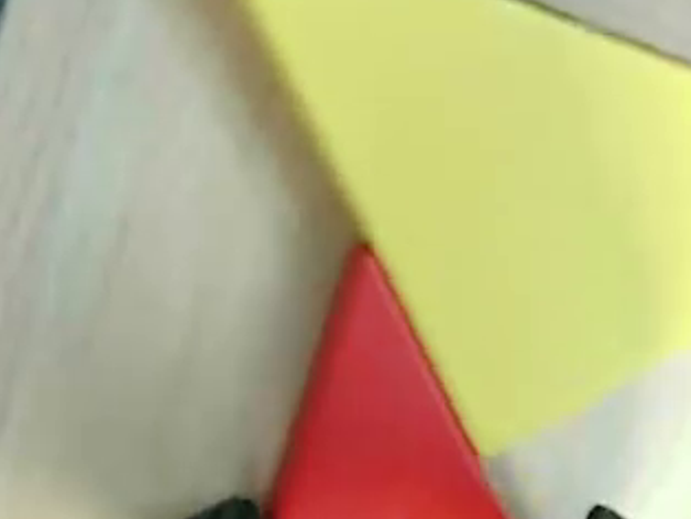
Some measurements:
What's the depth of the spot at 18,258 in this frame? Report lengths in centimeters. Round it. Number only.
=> 11
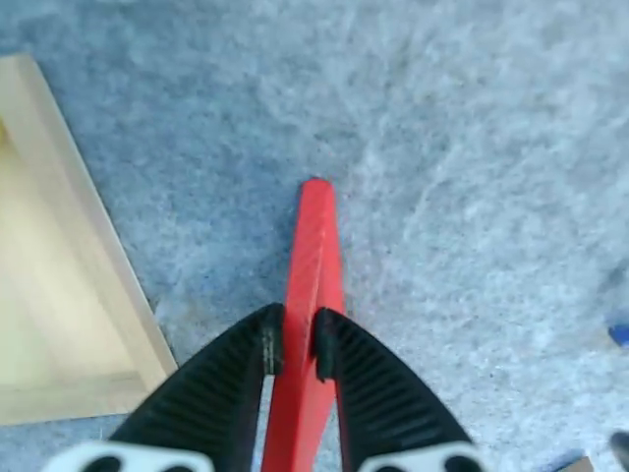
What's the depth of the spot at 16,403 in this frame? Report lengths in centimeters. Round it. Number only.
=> 17
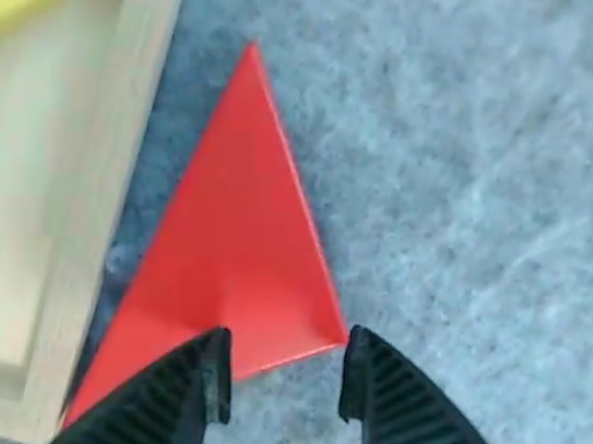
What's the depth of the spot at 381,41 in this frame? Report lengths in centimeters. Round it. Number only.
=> 13
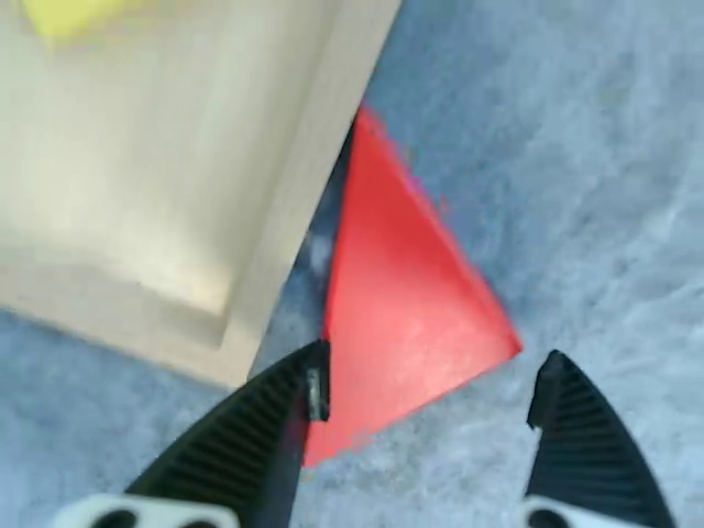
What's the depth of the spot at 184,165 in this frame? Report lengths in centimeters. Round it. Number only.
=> 11
